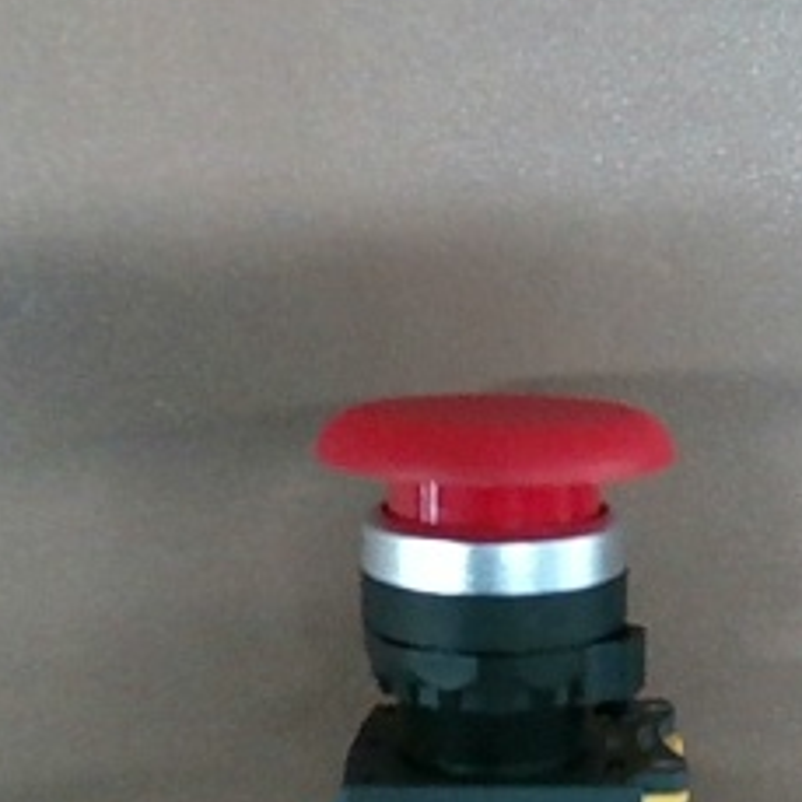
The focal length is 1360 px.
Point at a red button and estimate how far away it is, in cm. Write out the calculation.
Pixel: (474, 464)
Edge pixels: (344, 469), (656, 469)
Apparent size = 656 − 344 = 312 px
Real size ≈ 3.3 cm
Distance from the camera = focal length × real size / apparent size = 1360 × 3.3 / 312 = 14.4 cm
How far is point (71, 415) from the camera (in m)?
0.172
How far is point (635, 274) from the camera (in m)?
0.168
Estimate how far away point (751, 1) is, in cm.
16.3
